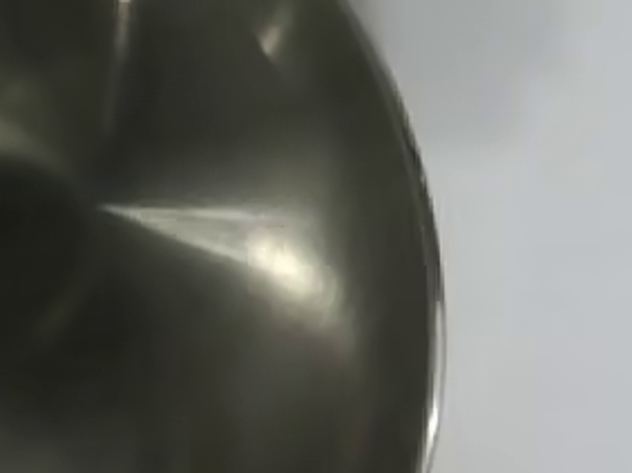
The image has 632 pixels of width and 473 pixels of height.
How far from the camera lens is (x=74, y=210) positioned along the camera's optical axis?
10.48 inches

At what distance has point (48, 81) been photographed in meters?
0.26

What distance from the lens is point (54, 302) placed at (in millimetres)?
270

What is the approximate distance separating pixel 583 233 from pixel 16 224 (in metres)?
0.13

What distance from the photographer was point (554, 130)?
0.847 feet

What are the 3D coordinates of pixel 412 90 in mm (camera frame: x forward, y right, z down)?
(263, 22, -34)

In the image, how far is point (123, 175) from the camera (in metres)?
0.26

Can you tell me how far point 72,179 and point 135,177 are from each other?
0.050 feet

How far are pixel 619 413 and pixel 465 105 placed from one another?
3.07 inches

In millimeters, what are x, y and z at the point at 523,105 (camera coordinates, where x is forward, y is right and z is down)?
(259, 47, -30)

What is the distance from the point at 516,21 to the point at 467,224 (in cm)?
4.8

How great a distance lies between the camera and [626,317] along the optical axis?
26.1cm

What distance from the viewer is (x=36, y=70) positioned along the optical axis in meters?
0.26

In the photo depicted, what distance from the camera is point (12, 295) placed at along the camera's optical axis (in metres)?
0.27

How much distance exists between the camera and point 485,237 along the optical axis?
264 millimetres

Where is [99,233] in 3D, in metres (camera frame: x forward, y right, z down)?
(0.266, -0.050, -0.001)
